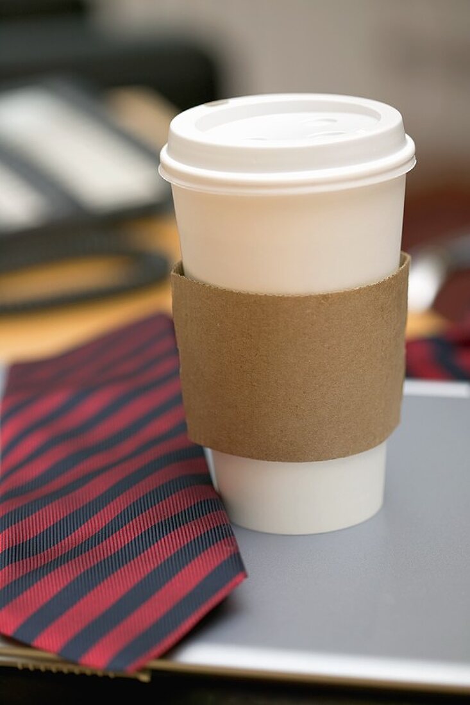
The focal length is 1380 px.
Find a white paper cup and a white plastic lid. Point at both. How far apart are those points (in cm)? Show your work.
White paper cup: pixel (290, 242), depth ≈ 48.6 cm
White plastic lid: pixel (286, 143), depth ≈ 47.1 cm
Difference across the image ≈ 3.3 cm
Depth difference = 48.6 − 47.1 = 1.5 cm
Distance = √(difference across the image² + depth difference²) = √(3.3² + 1.5²) = 3.6 cm
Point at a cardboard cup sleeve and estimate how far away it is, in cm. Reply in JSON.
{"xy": [292, 367], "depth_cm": 50.6}
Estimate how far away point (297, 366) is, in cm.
50.6
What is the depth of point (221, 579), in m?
0.491
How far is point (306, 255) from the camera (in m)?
0.489
